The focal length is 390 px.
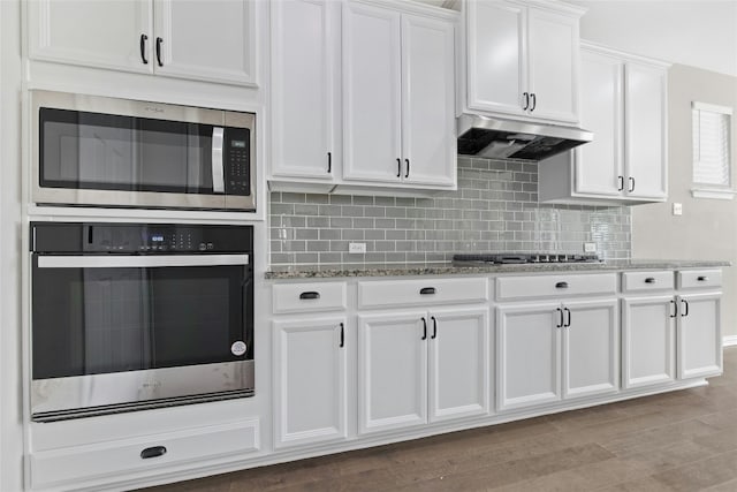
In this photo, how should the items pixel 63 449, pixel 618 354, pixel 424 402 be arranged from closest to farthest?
1. pixel 63 449
2. pixel 424 402
3. pixel 618 354

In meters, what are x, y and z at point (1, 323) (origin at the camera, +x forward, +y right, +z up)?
(1.41, -1.33, -0.28)

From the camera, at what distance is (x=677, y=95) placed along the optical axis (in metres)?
3.84

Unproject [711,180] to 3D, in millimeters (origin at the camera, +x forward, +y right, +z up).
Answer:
(4016, 3538, 678)

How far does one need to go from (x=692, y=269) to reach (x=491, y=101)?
1934 mm

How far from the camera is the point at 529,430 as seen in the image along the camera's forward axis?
225cm

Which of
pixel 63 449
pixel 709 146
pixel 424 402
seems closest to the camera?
pixel 63 449

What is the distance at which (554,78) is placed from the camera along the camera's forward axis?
2619 mm

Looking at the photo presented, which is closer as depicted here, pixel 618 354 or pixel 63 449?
pixel 63 449

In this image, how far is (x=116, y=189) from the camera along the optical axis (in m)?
1.62

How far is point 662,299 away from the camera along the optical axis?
106 inches

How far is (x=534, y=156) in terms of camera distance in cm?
299

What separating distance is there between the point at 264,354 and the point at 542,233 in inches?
95.8

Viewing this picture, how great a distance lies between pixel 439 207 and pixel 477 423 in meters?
1.44

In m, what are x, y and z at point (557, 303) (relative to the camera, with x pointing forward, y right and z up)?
(2.38, 1.16, -0.35)

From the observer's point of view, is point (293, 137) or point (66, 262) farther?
point (293, 137)

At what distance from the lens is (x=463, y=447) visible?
2057mm

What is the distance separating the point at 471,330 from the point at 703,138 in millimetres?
3725

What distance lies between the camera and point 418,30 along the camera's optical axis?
7.69 ft

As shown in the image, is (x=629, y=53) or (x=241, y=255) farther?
(x=629, y=53)

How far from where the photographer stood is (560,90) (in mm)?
2639

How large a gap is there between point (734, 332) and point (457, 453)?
3982mm

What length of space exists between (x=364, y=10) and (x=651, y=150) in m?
2.47
